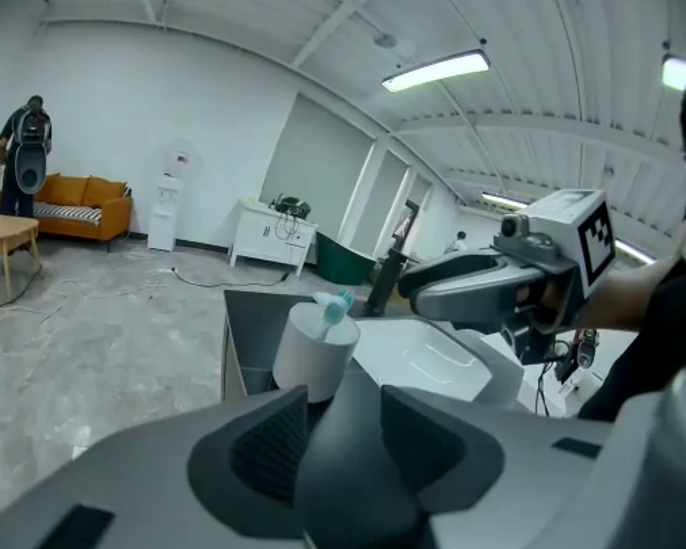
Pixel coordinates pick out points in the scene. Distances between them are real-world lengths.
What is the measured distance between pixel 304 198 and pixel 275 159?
2.415ft

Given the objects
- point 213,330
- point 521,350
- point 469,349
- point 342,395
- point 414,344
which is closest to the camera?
point 521,350

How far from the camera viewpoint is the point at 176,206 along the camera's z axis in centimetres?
188.9

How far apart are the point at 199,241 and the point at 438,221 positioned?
5.03 meters

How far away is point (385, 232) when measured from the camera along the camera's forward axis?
424.9 centimetres

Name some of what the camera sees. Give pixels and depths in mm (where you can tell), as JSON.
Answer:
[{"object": "person", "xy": [8, 186]}, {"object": "cup", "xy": [313, 351], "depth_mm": 177}, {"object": "orange sofa", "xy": [79, 202]}]

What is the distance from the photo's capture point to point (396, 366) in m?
0.36

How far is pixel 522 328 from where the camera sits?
14.5 cm

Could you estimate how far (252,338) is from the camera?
0.914 ft

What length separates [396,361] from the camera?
14.91 inches

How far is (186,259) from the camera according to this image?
2015 mm

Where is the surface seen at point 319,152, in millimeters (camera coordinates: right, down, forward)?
(-367, -1902, 2920)

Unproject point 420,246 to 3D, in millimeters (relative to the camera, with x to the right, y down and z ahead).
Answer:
(1922, -716, 4840)

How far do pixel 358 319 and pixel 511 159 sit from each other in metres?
3.66

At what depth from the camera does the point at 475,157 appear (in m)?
2.94

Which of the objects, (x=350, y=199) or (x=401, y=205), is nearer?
(x=350, y=199)

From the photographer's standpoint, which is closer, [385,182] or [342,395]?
[342,395]

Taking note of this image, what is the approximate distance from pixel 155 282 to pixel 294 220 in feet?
5.60
